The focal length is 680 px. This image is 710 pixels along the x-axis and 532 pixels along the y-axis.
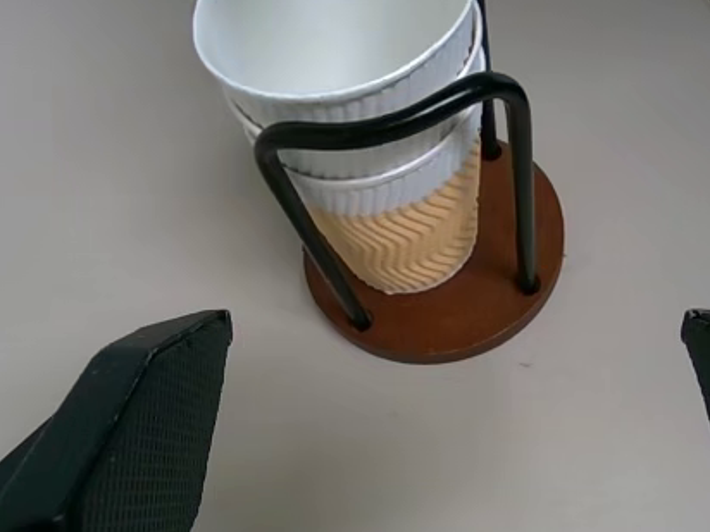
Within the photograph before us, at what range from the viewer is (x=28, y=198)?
1.102 ft

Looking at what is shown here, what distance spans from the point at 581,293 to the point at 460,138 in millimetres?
99

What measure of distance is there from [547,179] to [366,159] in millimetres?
124

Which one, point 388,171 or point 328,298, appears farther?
point 328,298

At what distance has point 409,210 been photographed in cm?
19.4

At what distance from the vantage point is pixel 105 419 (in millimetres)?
67

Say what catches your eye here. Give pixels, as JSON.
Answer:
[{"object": "round reddish-brown wire cup holder", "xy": [497, 321]}]

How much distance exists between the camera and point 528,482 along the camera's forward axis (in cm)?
22.1

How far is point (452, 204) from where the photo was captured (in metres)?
0.204

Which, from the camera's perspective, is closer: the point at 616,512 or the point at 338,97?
the point at 338,97

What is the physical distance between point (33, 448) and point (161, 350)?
0.71 inches

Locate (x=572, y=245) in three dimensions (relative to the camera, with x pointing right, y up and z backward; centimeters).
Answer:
(8.4, 0.8, -25.9)

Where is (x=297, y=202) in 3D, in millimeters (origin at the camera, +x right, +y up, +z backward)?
(-15, 17, -183)

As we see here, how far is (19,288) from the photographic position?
0.310 meters

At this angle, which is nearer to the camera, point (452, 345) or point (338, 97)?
point (338, 97)

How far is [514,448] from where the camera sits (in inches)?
8.94

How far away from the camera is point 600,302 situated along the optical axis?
0.806 feet

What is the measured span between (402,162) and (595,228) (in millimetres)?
120
